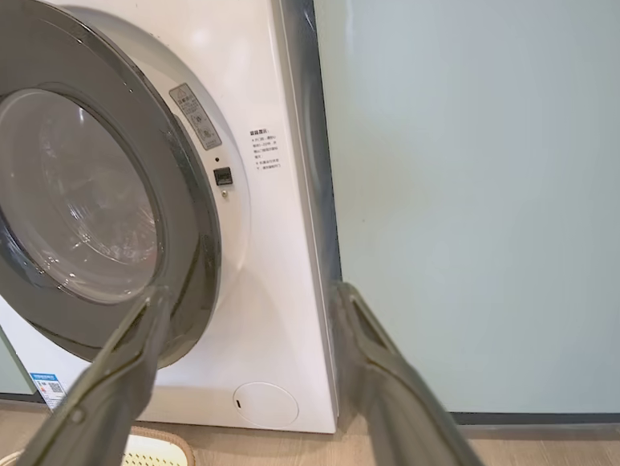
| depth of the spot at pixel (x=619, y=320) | 54.1 centimeters |
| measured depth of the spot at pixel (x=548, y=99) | 43.2 centimeters |
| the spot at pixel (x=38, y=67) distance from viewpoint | 41.1 centimeters |
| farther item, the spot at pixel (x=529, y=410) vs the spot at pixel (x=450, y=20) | The spot at pixel (x=529, y=410) |
